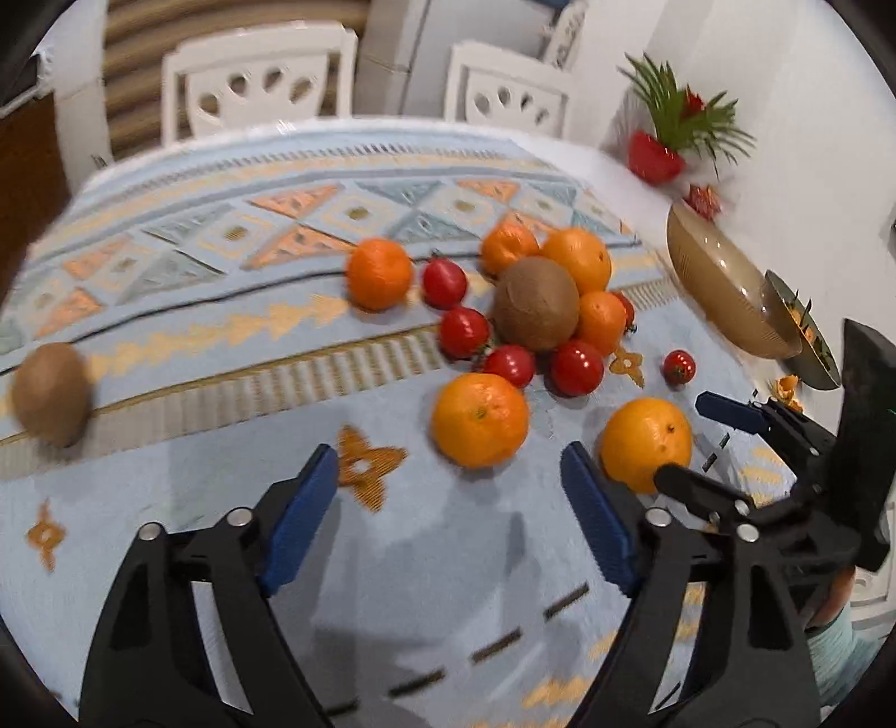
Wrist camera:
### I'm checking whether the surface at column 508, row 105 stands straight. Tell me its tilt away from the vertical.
17 deg

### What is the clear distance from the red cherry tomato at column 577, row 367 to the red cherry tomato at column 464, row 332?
4 centimetres

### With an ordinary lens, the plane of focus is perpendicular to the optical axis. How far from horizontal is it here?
36 deg

